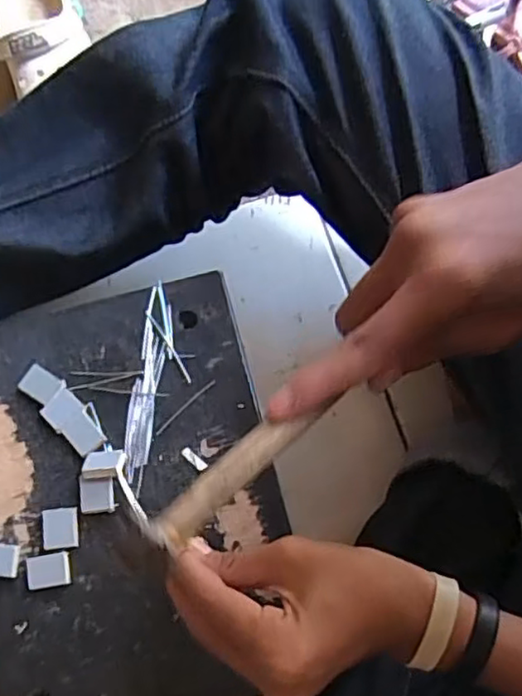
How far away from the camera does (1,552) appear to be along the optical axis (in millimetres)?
387

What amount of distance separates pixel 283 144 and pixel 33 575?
1.039 ft

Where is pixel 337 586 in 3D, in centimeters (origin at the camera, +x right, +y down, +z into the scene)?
(3.9, 12.1, 30.8)

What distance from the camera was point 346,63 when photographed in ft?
1.422

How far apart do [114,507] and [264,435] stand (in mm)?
168

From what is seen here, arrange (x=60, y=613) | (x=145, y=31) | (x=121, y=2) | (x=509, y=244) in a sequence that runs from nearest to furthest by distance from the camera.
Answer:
(x=509, y=244)
(x=60, y=613)
(x=145, y=31)
(x=121, y=2)

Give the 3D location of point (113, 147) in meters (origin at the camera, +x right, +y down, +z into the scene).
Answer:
(-0.106, -0.137, 0.496)

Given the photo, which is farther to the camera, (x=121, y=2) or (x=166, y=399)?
(x=121, y=2)

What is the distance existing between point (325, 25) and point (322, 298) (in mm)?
219

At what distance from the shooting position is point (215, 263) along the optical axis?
2.001 ft

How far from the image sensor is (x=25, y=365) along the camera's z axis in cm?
43.9

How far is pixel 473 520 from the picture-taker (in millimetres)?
417

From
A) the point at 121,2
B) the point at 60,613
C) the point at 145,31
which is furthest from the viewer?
the point at 121,2

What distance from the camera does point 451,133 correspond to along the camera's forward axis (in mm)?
428

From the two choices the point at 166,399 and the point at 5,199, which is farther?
the point at 5,199

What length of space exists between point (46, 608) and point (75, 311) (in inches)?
7.77

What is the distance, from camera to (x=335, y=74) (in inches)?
17.07

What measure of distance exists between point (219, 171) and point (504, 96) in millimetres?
193

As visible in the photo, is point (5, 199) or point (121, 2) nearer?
point (5, 199)

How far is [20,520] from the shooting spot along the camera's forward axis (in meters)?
0.401

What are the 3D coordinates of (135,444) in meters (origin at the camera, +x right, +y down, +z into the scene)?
(-0.081, 0.066, 0.413)

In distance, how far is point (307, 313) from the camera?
1.904 ft

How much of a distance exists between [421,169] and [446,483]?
8.23 inches
